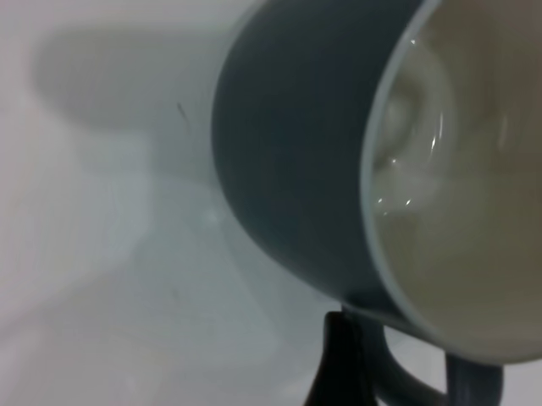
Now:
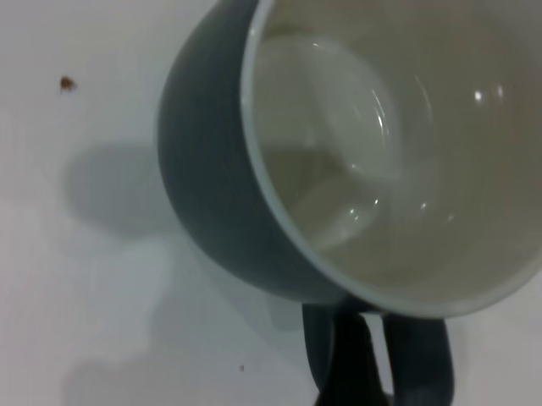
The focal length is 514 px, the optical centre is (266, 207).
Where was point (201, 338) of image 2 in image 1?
[136, 89]
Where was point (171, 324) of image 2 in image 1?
[104, 59]
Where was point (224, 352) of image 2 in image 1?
[159, 114]
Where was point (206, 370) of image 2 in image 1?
[133, 126]
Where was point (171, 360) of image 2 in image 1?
[95, 101]
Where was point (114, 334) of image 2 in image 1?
[34, 45]
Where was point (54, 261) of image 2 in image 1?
out of view
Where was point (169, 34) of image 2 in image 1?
out of view
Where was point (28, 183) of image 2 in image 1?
out of view
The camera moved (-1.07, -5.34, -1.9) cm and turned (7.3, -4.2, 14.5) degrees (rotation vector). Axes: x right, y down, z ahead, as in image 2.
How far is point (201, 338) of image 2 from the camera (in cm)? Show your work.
Same point in image 1: (136, 89)
Lens distortion: small
With the camera's turn undone = (136, 89) rotated by (-7.3, 4.2, -14.5) degrees = (161, 187)
Parallax in y = 187 − 338 = -151 px
Pixels from centre = 187 − 207 = -20 px
Depth = (focal length × move down − pixels from centre × move ahead) / parallax = (514 × (-5.34) − (-20) × (-1.9)) / (-151) = (-2744.76 − 38) / (-151) = -2782.76 / (-151) = 18.4 cm
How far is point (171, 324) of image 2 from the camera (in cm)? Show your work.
Same point in image 1: (104, 59)
Lens distortion: small
With the camera's turn undone = (104, 59) rotated by (-7.3, 4.2, -14.5) degrees = (125, 168)
Parallax in y = 168 − 324 = -156 px
Pixels from centre = 168 − 207 = -39 px
Depth = (focal length × move down − pixels from centre × move ahead) / parallax = (514 × (-5.34) − (-39) × (-1.9)) / (-156) = (-2744.76 − 74.1) / (-156) = -2818.86 / (-156) = 18.1 cm
